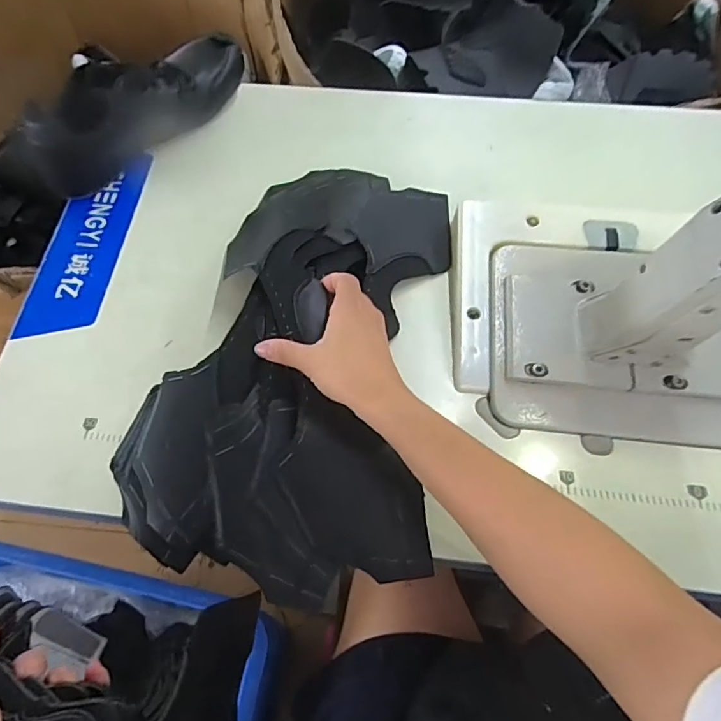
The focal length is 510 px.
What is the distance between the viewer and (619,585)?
0.280 metres

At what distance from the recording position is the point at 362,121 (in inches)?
24.20

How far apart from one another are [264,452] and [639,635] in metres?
0.249

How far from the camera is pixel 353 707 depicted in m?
0.451

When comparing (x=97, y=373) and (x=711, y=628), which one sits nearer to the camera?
(x=711, y=628)

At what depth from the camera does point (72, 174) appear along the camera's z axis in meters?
0.529

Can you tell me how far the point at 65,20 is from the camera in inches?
42.76

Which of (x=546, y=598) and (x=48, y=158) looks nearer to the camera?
(x=546, y=598)

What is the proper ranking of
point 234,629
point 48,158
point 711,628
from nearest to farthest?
point 711,628
point 234,629
point 48,158

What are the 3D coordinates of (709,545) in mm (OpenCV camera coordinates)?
(253, 137, 400)

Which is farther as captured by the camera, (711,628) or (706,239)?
(706,239)

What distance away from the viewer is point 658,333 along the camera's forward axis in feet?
1.336

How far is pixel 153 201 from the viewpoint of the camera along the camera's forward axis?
53.5 centimetres

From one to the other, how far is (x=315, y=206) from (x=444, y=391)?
0.708 ft

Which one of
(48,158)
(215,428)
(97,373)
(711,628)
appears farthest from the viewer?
(48,158)

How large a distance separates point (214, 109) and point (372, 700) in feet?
2.108

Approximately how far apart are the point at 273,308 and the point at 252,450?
11.3 cm

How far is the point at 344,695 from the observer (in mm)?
464

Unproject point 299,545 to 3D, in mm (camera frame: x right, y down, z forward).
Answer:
(-46, 137, 369)

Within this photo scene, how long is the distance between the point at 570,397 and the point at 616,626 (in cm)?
20.1

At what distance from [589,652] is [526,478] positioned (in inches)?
3.97

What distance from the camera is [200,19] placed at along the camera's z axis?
1.094 metres

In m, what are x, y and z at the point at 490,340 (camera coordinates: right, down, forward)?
(0.113, -0.016, 0.473)
